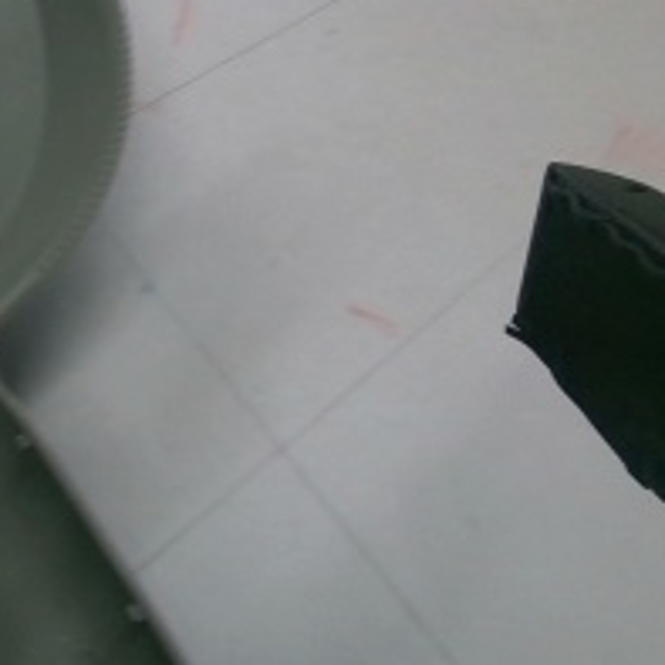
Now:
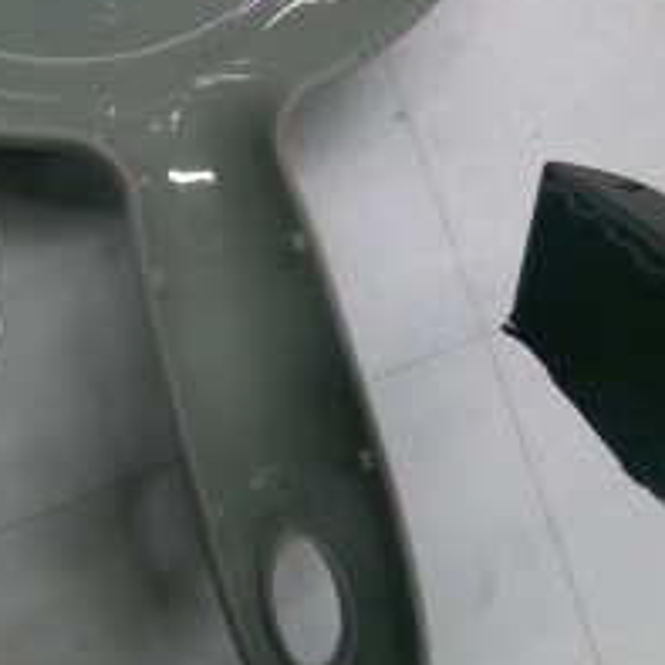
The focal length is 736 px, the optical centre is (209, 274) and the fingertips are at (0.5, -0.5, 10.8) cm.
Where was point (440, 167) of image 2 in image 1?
[195, 320]
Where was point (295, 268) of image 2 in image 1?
[33, 468]
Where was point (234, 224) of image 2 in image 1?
out of view
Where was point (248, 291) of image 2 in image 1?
[6, 497]
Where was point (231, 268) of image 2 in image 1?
out of view
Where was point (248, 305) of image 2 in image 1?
[9, 510]
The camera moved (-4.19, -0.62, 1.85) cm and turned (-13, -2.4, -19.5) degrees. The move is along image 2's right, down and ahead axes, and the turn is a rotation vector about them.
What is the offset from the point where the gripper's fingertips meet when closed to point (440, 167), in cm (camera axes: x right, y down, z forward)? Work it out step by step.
In image 1: (195, 320)
Lens distortion: small
Corrected for the turn = (195, 320) rotated by (13, 2.4, 19.5) degrees = (239, 153)
Disparity in x = 239 - 440 = -201 px
Pixels from centre = 239 - 209 = 30 px
Depth = (focal length * move right - pixels from centre * move ahead) / disparity = (736 * (-4.19) - 30 * 1.85) / (-201) = (-3083.84 - 55.5) / (-201) = -3139.34 / (-201) = 15.6 cm
Right of the camera = (x - centre x) * depth / focal length = (440 - 209) * 15.6 / 736 = 4.9 cm
Down from the camera = (y - centre y) * depth / focal length = (167 - 274) * 15.6 / 736 = -2.3 cm
From the fingertips = (right, down, depth) - fingertips = (4.9, -2.3, 15.6) - (0.5, -0.5, 10.8) = (4.4, -1.8, 4.8) cm
Between the fingers? no
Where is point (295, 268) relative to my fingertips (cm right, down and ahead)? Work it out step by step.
In image 1: (33, 468)
Lens distortion: small
Corrected for the turn = (33, 468) rotated by (13, 2.4, 19.5) degrees = (44, 237)
Disparity in x = 44 - 295 = -251 px
Pixels from centre = 44 - 209 = -165 px
Depth = (focal length * move right - pixels from centre * move ahead) / disparity = (736 * (-4.19) - (-165) * 1.85) / (-251) = (-3083.84 - (-305.25)) / (-251) = -2778.59 / (-251) = 11.1 cm
Right of the camera = (x - centre x) * depth / focal length = (295 - 209) * 11.1 / 736 = 1.3 cm
Down from the camera = (y - centre y) * depth / focal length = (268 - 274) * 11.1 / 736 = -0.1 cm
From the fingertips = (right, down, depth) - fingertips = (1.3, -0.1, 11.1) - (0.5, -0.5, 10.8) = (0.8, 0.4, 0.3) cm
Between the fingers? yes
